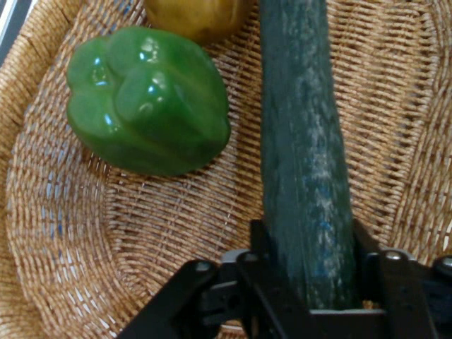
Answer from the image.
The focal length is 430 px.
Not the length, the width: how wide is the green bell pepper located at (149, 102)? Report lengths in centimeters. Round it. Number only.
9

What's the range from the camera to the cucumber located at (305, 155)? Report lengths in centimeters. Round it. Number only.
16

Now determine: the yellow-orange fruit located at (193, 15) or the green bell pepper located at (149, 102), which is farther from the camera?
yellow-orange fruit

